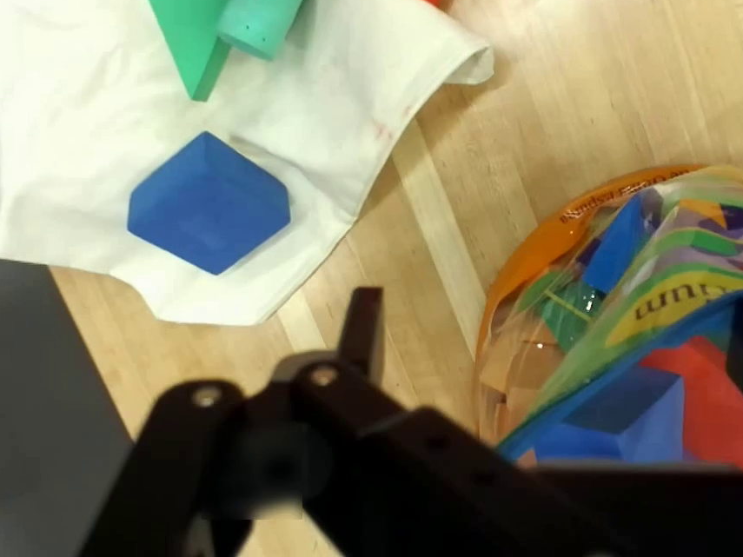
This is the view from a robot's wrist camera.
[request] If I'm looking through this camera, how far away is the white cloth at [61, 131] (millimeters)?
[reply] About 421 mm
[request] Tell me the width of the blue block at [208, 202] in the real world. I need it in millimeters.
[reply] About 83 mm
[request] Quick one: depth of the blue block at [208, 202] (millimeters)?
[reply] About 411 mm
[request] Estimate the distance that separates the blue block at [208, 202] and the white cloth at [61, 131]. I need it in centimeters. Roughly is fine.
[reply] About 11 cm
